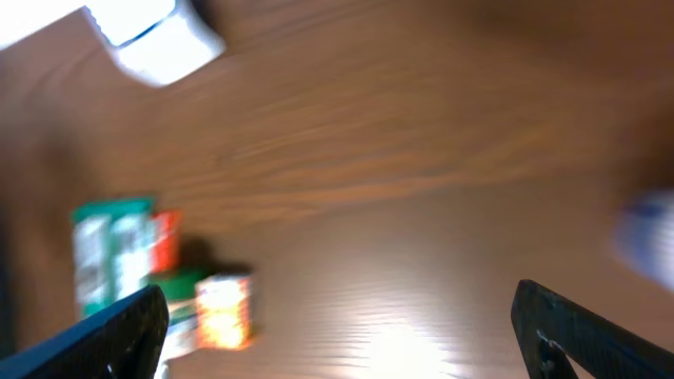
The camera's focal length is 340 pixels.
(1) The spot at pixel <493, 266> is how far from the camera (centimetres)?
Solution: It's 30.4 centimetres away.
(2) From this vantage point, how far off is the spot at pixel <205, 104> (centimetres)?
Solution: That's 41.0 centimetres.
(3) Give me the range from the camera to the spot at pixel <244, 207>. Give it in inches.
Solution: I'd say 15.4 inches.
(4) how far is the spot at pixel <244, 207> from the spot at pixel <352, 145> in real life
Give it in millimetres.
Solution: Estimated: 144 millimetres.
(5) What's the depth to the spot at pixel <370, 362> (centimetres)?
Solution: That's 34.2 centimetres.
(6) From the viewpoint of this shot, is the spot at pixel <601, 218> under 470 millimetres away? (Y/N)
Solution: Y
